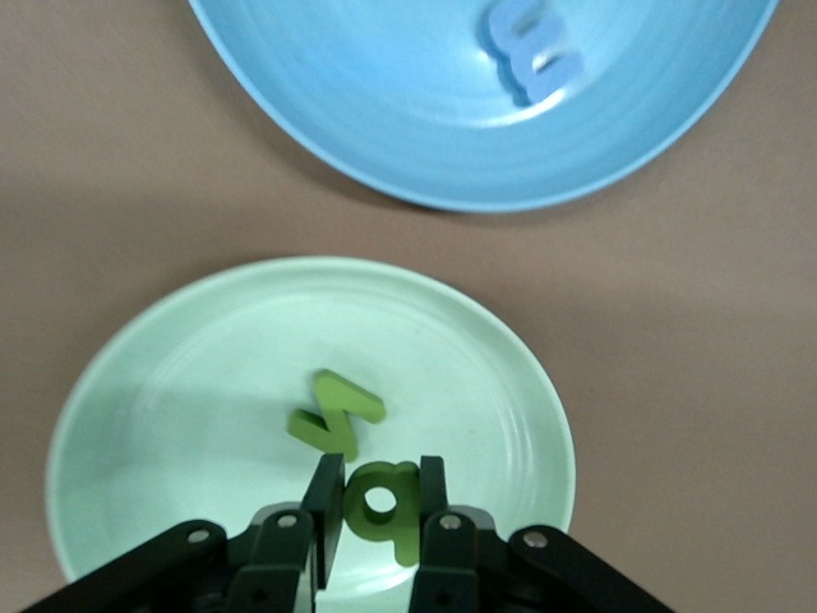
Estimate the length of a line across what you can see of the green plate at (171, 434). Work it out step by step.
Real size ≈ 17.3 cm
Edges: (56, 430), (551, 383)
Size in pixels = √((551 − 56)² + (430 − 383)²) = 497 px
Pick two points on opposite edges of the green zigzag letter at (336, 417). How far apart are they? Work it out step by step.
Real size ≈ 2.9 cm
Edges: (319, 448), (355, 385)
Size in pixels = √((355 − 319)² + (448 − 385)²) = 73 px
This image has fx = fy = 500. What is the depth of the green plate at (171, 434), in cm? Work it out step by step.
Depth = focal length × real size ÷ size in pixels = 500 × 17.3 ÷ 497 = 17.4 cm
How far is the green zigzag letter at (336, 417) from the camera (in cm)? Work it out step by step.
Depth = focal length × real size ÷ size in pixels = 500 × 2.9 ÷ 73 = 19.9 cm
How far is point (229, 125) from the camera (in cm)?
17.3
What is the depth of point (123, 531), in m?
0.191
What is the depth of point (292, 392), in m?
0.195
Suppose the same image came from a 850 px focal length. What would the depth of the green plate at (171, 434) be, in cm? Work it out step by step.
Depth = focal length × real size ÷ size in pixels = 850 × 17.3 ÷ 497 = 29.6 cm
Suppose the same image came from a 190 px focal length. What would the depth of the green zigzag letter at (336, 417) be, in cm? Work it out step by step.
Depth = focal length × real size ÷ size in pixels = 190 × 2.9 ÷ 73 = 7.5 cm
